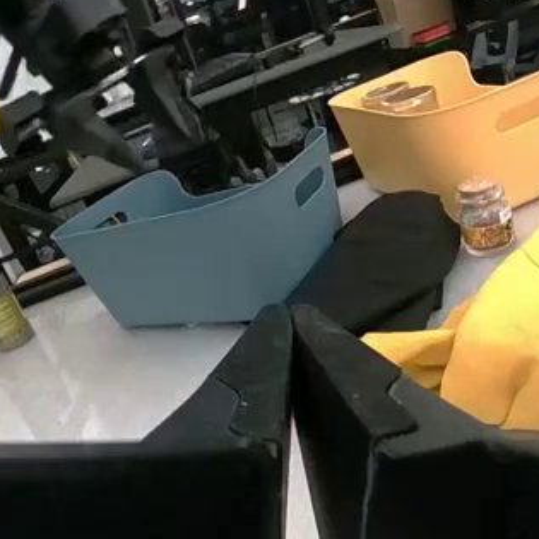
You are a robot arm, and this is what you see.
[request] Which way, left or right, should the blue bin at column 183, row 257 be dragged across the image to reach the black cloth at column 373, row 283?
[reply] Right
[request] In the picture, would the blue bin at column 183, row 257 be moved right or left to get to the small jar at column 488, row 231?
[reply] Right
